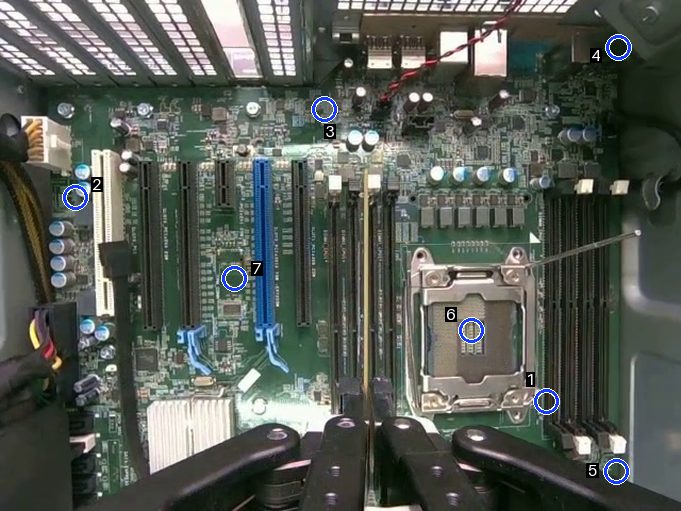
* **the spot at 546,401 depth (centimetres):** 24.2
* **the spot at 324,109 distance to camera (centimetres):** 23.3
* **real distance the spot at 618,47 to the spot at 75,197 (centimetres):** 31.1
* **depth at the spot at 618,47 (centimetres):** 23.1
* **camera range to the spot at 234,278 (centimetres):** 23.3
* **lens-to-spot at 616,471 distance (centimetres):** 24.9
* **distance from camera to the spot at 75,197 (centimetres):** 22.5
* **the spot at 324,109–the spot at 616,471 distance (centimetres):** 27.4
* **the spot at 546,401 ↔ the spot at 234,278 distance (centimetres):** 19.3
